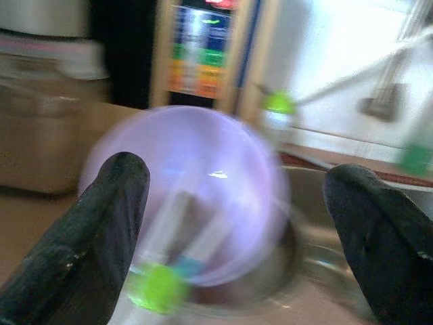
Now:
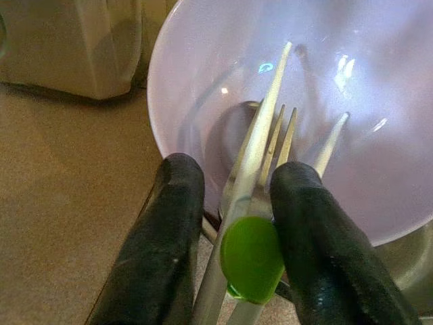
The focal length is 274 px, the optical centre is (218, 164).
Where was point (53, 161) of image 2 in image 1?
[8, 234]
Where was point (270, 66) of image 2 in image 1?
[170, 166]
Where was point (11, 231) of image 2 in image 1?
out of view
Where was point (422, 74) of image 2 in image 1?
[252, 170]
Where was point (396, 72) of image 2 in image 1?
[240, 169]
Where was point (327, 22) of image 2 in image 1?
[201, 141]
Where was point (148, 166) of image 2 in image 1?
hidden
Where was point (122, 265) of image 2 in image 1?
on the gripper
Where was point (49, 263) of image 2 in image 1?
hidden
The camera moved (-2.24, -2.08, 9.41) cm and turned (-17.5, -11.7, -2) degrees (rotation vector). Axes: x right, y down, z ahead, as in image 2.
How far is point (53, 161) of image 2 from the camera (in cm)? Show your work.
Same point in image 1: (8, 234)
Lens distortion: small
Corrected for the turn = (8, 234) rotated by (17.5, 11.7, 2) degrees = (89, 140)
Parallax in x = 89 − 53 = 36 px
Pixels from centre = 89 − 218 = -129 px
Depth = (focal length × move right − pixels from centre × move ahead) / parallax = (274 × (-2.24) − (-129) × 9.41) / 36 = (-613.76 − (-1213.89)) / 36 = 600.13 / 36 = 16.7 cm
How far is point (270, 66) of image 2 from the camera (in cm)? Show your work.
Same point in image 1: (170, 166)
Lens distortion: small
Corrected for the turn = (170, 166) rotated by (17.5, 11.7, 2) degrees = (227, 79)
Parallax in x = 227 − 270 = -43 px
Pixels from centre = 227 − 218 = 9 px
Depth = (focal length × move right − pixels from centre × move ahead) / parallax = (274 × (-2.24) − 9 × 9.41) / (-43) = (-613.76 − 84.69) / (-43) = -698.45 / (-43) = 16.2 cm
